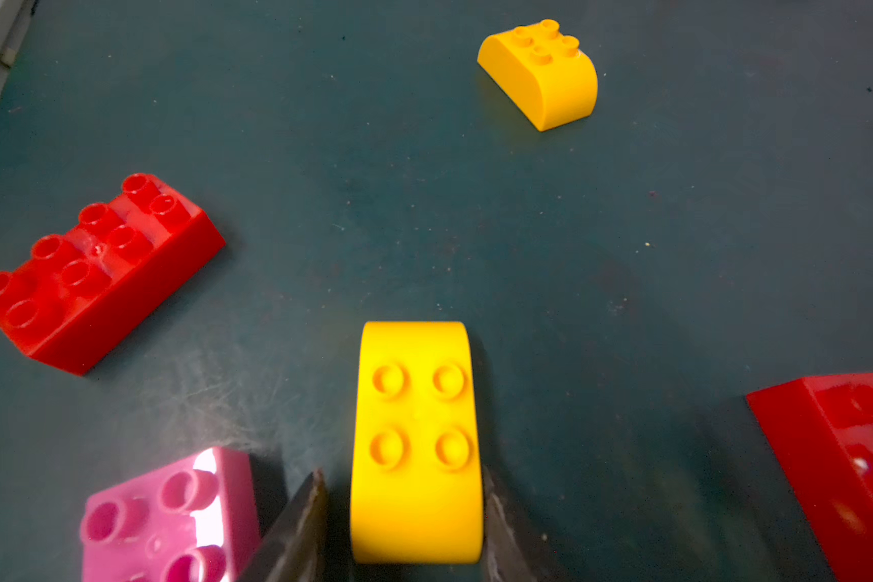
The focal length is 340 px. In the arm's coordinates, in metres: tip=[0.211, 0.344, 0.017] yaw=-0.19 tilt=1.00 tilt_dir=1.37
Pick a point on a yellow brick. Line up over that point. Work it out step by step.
Yellow brick: pixel (415, 410)
Spot straight below the gripper: (395, 493)
Gap right in the picture ≈ 0.005 m
Gap up in the picture ≈ 0.018 m
Picture right, in the arm's axes = (cos(yaw), sin(yaw)) = (cos(-0.19), sin(-0.19)) = (0.982, -0.189)
Picture up, in the arm's axes = (-sin(yaw), cos(yaw)) = (0.189, 0.982)
Move = gap right × picture right + gap up × picture up = 0.005 × (0.982, -0.189) + 0.018 × (0.189, 0.982) = (0.008, 0.017) m
Goal = tip + move = (0.211, 0.344) + (0.008, 0.017) = (0.219, 0.361) m
Distance to move = √(0.008² + 0.017²) = 0.019 m
Lined up before moving (within 0.02 m)? 0.019 < 0.02, so yes
